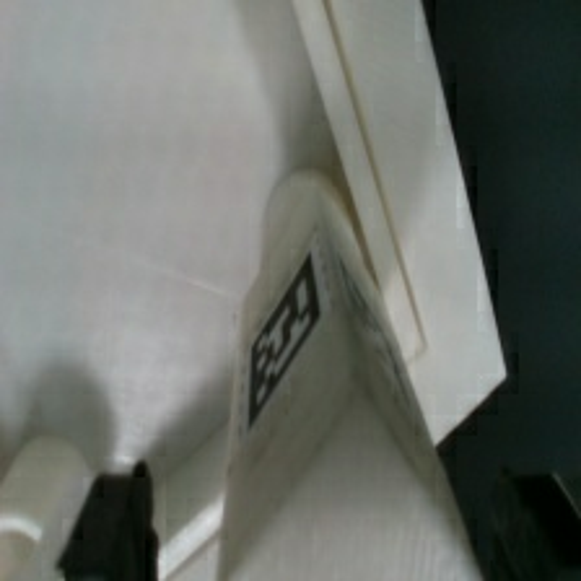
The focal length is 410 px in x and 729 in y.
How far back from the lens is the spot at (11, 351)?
Estimated at 6.0 inches.
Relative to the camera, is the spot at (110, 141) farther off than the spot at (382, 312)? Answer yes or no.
Yes.
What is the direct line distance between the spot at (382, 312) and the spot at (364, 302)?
About 0.9 inches, straight-line.
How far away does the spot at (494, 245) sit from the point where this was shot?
The camera is 6.1 inches from the spot at (494, 245).
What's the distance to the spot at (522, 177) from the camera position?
Close to 5.9 inches.
